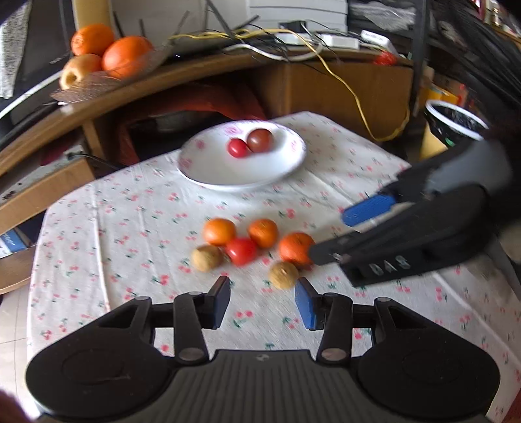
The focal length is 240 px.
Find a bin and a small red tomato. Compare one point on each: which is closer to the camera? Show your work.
Bin: pixel (452, 123), depth ≈ 46.6 cm
Small red tomato: pixel (237, 148), depth ≈ 35.1 cm
Depths: 35.1 < 46.6
Answer: small red tomato
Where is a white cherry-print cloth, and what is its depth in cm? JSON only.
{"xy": [130, 221], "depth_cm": 28.8}
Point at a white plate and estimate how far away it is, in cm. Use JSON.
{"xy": [208, 169], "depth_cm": 34.7}
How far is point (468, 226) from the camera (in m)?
0.07
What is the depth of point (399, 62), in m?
0.50
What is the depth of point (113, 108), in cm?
32.5
